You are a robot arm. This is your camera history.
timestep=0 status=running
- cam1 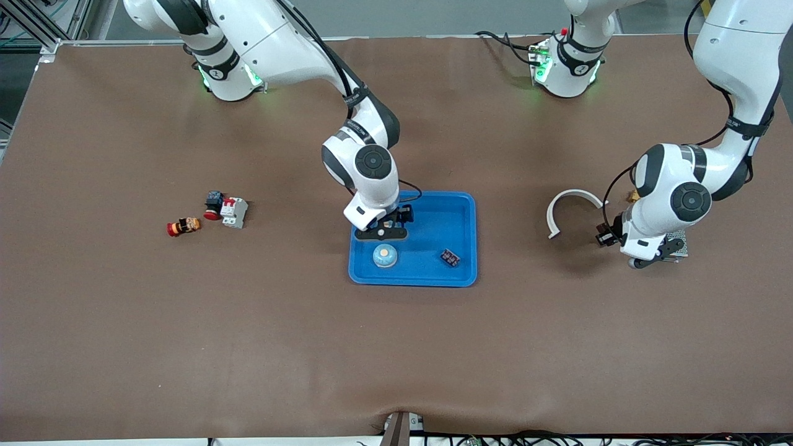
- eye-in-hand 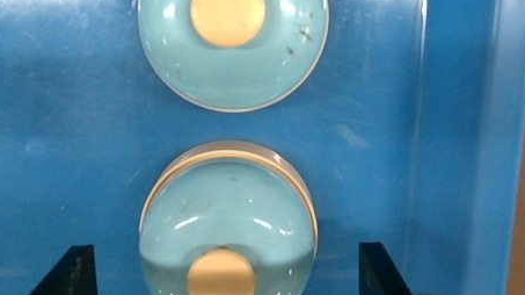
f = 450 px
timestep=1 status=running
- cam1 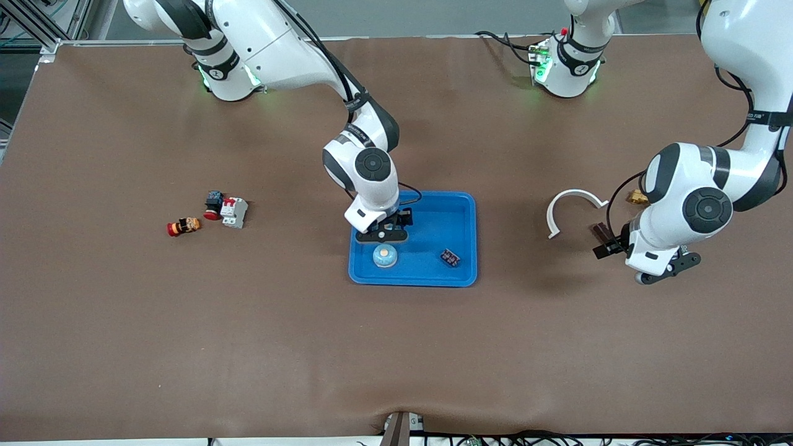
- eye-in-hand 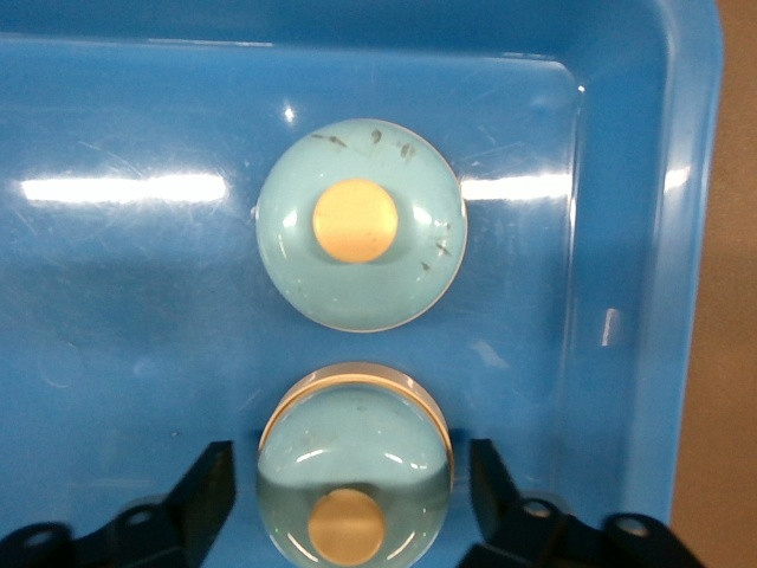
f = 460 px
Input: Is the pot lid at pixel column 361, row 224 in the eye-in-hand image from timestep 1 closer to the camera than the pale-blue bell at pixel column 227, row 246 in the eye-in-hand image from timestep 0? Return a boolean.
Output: True
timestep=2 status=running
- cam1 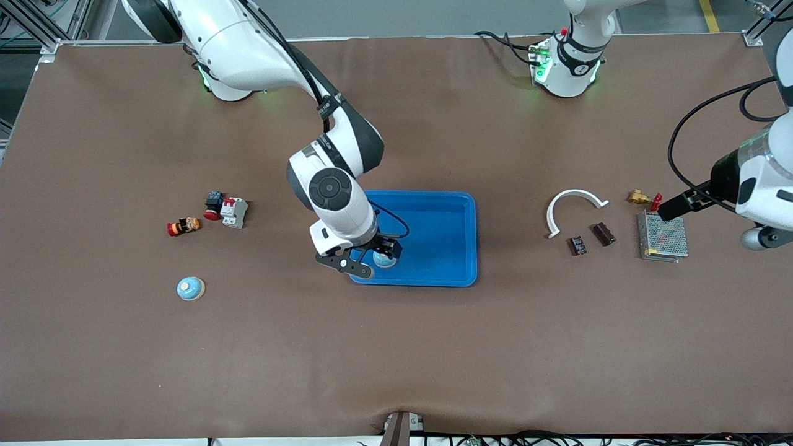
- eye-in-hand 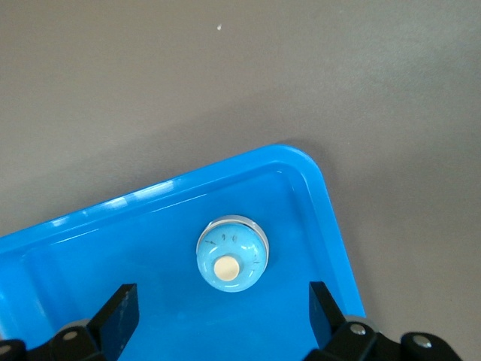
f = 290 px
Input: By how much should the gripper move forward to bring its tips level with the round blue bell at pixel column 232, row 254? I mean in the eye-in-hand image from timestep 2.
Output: 6.4 cm.
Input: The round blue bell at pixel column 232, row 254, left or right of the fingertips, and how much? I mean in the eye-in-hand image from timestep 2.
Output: Right: 0.4 cm.
